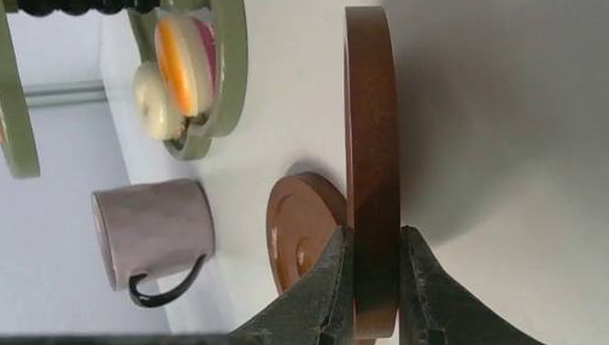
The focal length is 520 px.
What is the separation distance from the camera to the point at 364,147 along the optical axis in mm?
121

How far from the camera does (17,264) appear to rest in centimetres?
83.3

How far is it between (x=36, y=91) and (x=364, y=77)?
922mm

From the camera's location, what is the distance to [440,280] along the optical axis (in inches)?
3.91

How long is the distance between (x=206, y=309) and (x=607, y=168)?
49.9 centimetres

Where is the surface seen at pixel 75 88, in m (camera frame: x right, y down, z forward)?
(-0.380, -0.141, 0.946)

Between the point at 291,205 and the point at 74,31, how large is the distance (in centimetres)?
67.1

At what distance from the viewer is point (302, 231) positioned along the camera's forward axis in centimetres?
28.8

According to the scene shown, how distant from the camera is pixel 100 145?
0.937 m

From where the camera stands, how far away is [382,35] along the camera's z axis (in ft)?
0.415

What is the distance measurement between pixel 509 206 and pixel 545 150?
25 millimetres

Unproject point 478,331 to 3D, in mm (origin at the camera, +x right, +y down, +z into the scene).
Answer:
(26, 24, 74)

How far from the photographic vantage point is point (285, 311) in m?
0.087

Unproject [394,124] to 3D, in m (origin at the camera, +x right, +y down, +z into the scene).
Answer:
(0.021, -0.011, 0.119)

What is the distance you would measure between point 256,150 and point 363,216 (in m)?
0.240

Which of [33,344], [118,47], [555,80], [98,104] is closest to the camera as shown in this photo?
[33,344]

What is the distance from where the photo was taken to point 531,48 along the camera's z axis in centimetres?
14.4

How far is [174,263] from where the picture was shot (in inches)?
18.65

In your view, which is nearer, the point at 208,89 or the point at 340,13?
the point at 340,13

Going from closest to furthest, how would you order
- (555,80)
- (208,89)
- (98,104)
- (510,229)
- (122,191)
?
(555,80)
(510,229)
(208,89)
(122,191)
(98,104)

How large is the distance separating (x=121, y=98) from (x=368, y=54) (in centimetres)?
72.9

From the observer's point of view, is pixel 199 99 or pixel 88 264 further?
pixel 88 264
